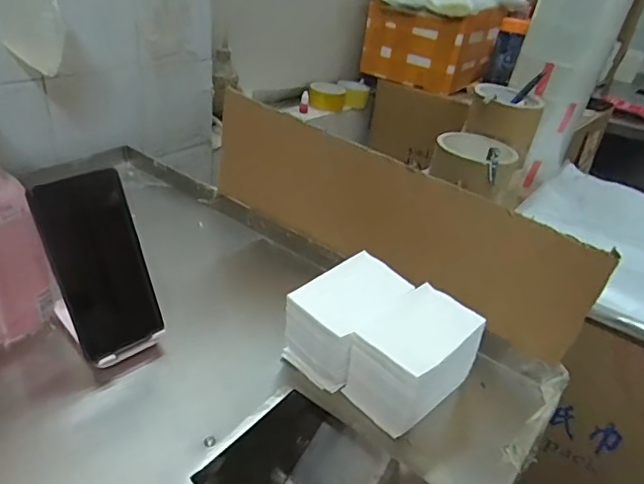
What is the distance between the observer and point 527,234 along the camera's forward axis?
475 mm

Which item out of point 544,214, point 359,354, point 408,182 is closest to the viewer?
point 359,354

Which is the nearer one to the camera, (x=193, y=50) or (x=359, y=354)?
(x=359, y=354)

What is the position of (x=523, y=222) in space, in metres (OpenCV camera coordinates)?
(0.185, -0.018, 0.475)

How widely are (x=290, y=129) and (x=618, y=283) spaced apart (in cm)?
39.9

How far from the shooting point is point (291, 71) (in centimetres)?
139.5

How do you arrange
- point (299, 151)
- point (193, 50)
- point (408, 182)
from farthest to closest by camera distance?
point (193, 50) → point (299, 151) → point (408, 182)

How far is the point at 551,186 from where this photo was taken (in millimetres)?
753

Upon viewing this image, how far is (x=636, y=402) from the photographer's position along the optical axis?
1.855 feet

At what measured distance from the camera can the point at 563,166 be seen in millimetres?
815

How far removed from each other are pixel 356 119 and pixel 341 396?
1.023 meters

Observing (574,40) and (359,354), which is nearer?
(359,354)

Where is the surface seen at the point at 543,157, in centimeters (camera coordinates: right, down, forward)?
(33.3, -12.6, 78.1)

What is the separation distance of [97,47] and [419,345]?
61.9cm

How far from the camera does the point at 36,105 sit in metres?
0.698

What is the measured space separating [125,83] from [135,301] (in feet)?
1.314

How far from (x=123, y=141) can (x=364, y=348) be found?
0.575 metres

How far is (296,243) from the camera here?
65.3 cm

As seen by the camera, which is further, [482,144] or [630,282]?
[482,144]

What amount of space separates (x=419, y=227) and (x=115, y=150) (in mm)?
511

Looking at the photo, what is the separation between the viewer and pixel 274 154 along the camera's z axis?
626 mm

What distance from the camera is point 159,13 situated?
79.5 centimetres

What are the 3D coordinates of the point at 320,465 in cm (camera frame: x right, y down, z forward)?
(-0.2, 24.6, 56.0)
